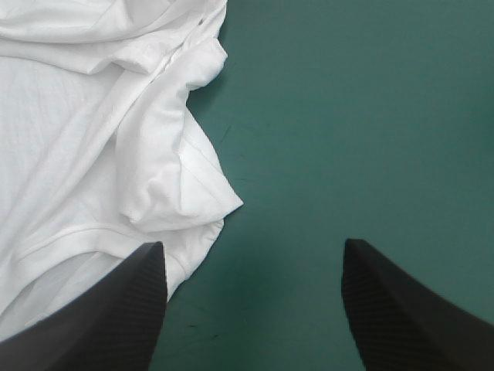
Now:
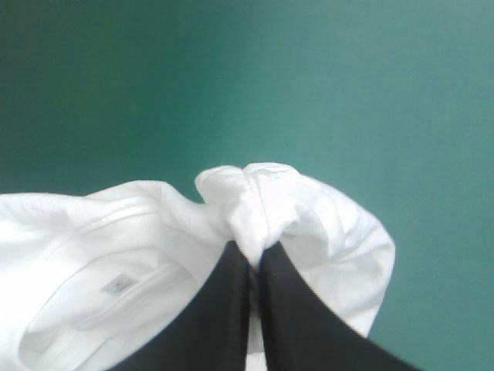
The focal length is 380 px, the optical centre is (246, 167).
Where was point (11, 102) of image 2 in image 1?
out of view
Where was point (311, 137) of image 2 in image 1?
out of view
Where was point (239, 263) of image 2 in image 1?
on the gripper
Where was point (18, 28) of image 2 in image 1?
out of view
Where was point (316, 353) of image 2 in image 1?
on the gripper
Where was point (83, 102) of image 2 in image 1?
out of view
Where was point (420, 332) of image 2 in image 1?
[337, 16]
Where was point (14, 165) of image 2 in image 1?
out of view
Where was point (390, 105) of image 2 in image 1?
out of view
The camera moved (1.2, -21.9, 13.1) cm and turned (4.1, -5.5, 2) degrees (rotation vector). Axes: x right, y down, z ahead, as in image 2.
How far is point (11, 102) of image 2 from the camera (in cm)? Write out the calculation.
Match in image 1: out of view, so can't triangulate
Depth by eye ≈ 30.0 cm
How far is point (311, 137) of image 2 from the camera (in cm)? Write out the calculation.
Match in image 1: out of view, so can't triangulate
Depth by eye ≈ 27.4 cm
